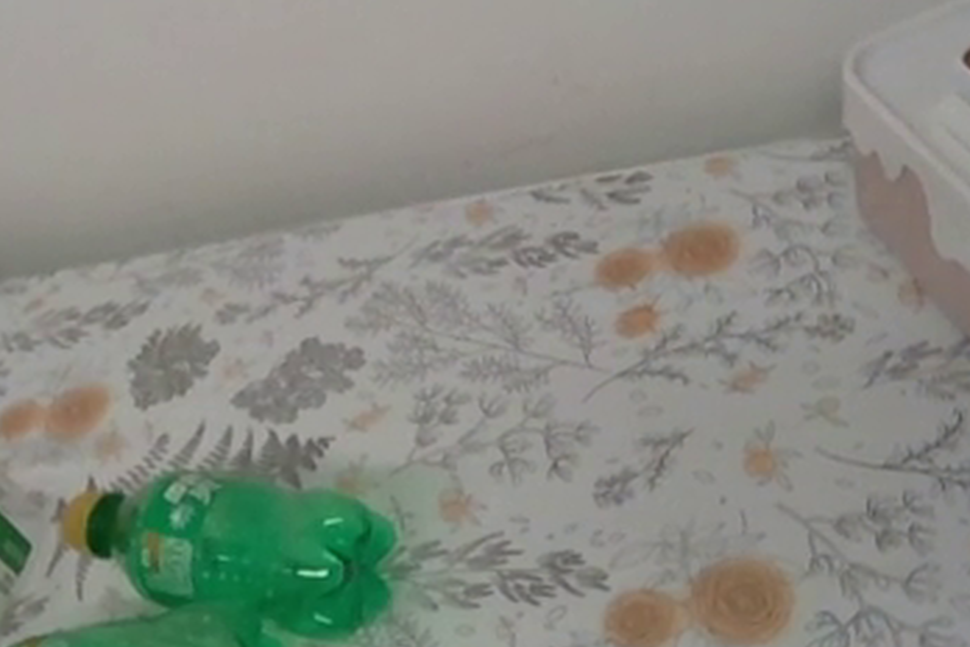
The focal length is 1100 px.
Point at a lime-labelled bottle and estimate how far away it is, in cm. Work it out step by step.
Position in the image: (288, 553)
Edge pixels: (221, 599), (239, 478)
Apparent size = √((239 - 221)² + (599 - 478)²) = 122 px
Physical size ≈ 5.2 cm
Depth = focal length · physical size / apparent size = 1100 · 5.2 / 122 = 46.9 cm
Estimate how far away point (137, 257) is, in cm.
71.0
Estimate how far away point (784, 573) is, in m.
0.439
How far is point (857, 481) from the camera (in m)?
0.456
